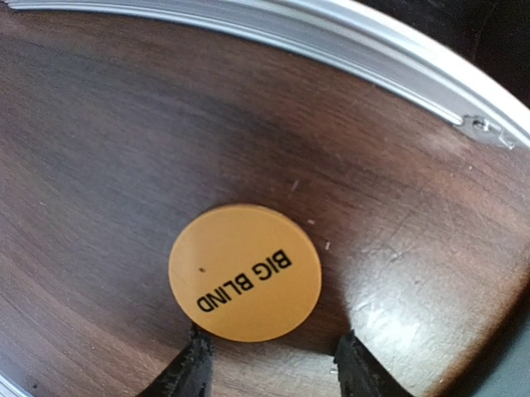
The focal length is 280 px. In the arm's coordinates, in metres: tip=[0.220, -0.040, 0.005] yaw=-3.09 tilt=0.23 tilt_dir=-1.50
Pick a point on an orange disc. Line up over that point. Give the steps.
Orange disc: pixel (245, 273)
Spot straight below the gripper: (275, 348)
Offset right in the image ≈ -0.008 m
Offset up in the image ≈ 0.034 m
Image right, in the arm's axes = (cos(yaw), sin(yaw)) = (cos(-3.09), sin(-3.09)) = (-0.999, -0.052)
Image up, in the arm's axes = (-sin(yaw), cos(yaw)) = (0.052, -0.999)
Move = offset right × image right + offset up × image up = -0.008 × (-0.999, -0.052) + 0.034 × (0.052, -0.999) = (0.010, -0.034) m
New position = tip + move = (0.220, -0.040) + (0.010, -0.034) = (0.230, -0.074) m
Length of the move = √(0.010² + (-0.034)²) = 0.035 m
Lined up before moving (within 0.02 m)? 0.035 ≥ 0.02, so no
